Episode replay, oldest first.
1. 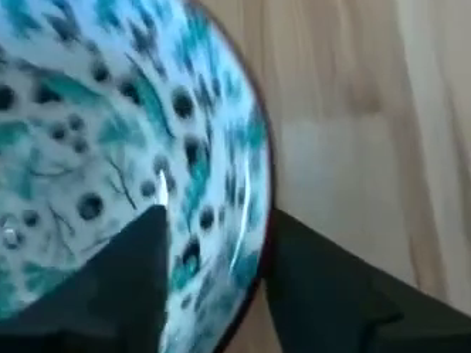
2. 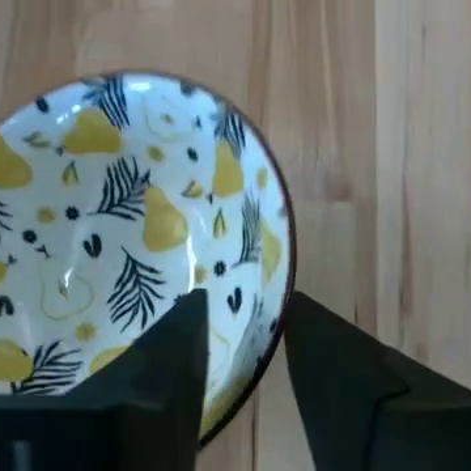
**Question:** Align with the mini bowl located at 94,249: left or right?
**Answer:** left

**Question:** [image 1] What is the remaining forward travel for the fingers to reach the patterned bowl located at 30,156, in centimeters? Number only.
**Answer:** 3.1

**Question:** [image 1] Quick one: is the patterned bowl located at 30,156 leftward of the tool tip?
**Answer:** Yes

